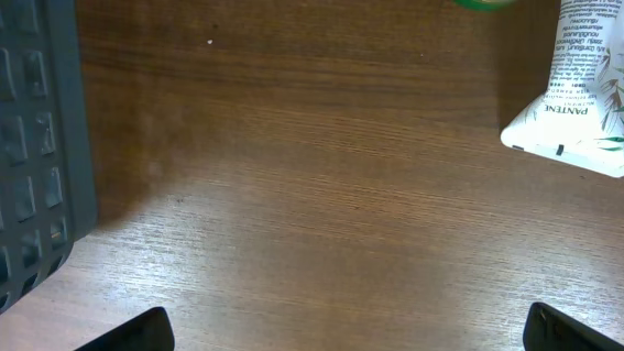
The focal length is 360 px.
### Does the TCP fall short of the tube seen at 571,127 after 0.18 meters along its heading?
No

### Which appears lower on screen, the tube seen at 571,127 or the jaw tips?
The jaw tips

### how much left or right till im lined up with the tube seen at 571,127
Right: 0.127 meters

